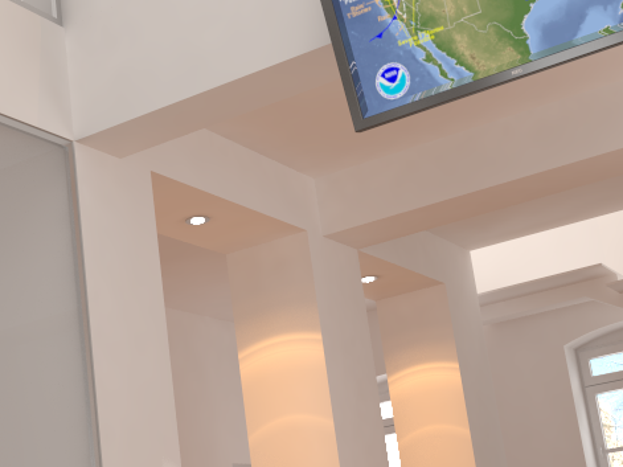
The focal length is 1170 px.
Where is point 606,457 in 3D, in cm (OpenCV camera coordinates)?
(271, 206, 1076)

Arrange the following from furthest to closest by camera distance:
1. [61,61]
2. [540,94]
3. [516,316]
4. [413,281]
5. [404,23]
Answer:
[516,316]
[413,281]
[540,94]
[61,61]
[404,23]

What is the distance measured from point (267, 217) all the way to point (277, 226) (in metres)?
0.22

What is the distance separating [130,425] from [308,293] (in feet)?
7.35

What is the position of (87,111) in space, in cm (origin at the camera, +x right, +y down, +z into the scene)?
(-107, -58, 562)

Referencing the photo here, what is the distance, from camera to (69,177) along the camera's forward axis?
5.55 m

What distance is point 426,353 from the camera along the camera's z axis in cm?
940

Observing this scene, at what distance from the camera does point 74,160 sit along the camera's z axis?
560cm

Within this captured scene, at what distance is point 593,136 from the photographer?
6922mm

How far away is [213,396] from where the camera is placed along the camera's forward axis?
10911 millimetres

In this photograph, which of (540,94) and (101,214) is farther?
(540,94)

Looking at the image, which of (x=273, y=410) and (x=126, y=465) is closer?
(x=126, y=465)

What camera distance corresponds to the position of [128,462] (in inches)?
211

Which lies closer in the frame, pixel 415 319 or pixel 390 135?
pixel 390 135

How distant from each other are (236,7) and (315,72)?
0.46m

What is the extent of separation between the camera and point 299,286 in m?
7.49

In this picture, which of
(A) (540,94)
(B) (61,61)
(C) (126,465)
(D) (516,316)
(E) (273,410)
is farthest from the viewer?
(D) (516,316)

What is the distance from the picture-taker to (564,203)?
913 cm

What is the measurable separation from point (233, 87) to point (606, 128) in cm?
261

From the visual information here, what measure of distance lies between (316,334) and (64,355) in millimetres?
2458

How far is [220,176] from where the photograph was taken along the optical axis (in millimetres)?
6753

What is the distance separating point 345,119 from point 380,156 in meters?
0.74

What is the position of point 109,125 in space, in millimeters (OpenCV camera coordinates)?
(-955, -510, 5536)
